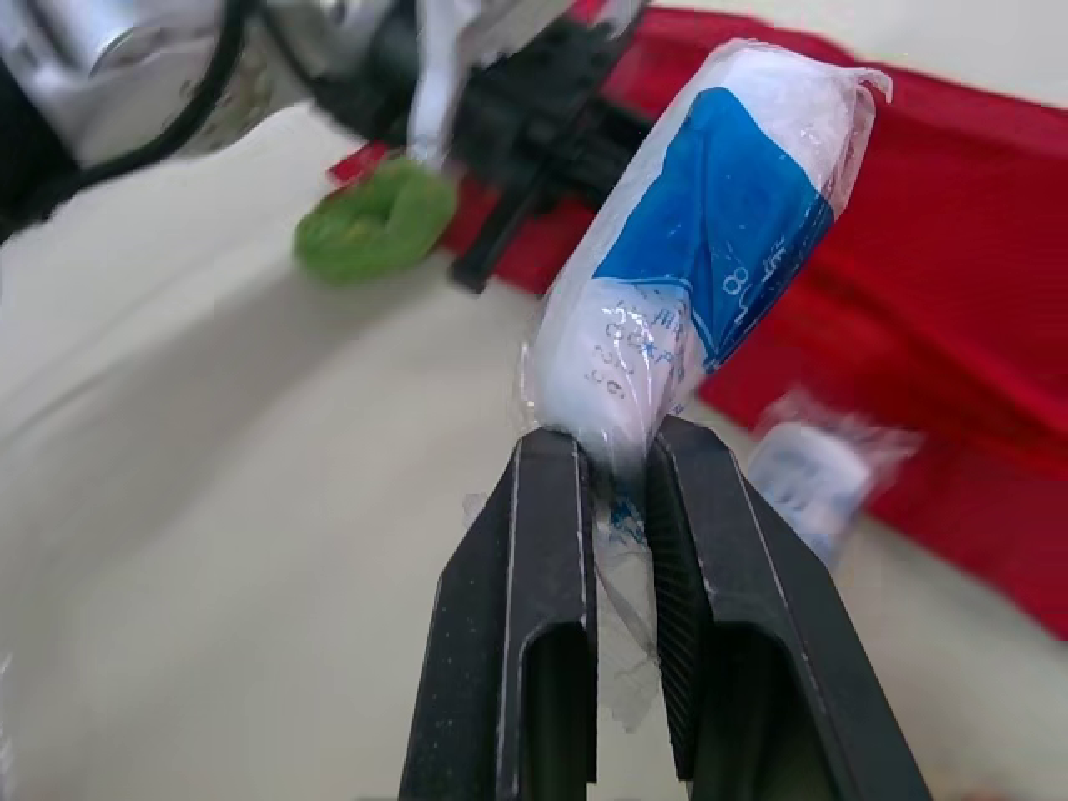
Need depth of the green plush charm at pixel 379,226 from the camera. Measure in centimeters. Approximately 26.8 centimeters.
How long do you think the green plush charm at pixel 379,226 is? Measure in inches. Approximately 2.6 inches.
